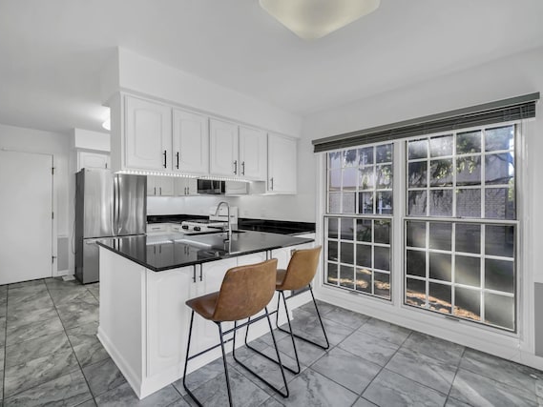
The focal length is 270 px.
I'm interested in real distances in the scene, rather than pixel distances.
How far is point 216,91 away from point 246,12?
112 centimetres

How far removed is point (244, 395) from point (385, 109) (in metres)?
2.96

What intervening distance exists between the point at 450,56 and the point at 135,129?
2.70 meters

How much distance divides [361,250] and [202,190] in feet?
8.26

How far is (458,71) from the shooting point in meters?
2.47

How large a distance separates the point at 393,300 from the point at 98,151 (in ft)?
16.0

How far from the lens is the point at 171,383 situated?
1868 millimetres

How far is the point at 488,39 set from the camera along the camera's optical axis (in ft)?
6.60

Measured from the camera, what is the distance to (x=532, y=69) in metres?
2.14

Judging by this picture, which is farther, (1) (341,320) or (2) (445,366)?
(1) (341,320)

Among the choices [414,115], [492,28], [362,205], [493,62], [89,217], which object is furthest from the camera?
[89,217]

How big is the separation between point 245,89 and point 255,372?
2630 millimetres

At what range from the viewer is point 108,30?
184 centimetres

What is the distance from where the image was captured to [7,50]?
2061 mm

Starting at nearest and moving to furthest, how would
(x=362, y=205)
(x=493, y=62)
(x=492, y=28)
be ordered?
(x=492, y=28), (x=493, y=62), (x=362, y=205)

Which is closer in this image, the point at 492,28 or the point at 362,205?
the point at 492,28

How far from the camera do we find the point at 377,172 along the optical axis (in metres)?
3.11

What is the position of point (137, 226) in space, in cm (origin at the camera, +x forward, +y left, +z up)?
(451, 227, -39)

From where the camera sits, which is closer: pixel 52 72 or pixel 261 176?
pixel 52 72

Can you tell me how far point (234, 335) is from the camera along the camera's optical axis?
6.99 ft

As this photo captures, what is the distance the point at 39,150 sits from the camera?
4272 millimetres

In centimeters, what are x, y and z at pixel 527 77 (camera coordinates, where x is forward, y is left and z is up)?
(216, -204, 100)

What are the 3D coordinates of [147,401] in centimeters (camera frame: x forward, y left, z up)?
(170, 79, -127)
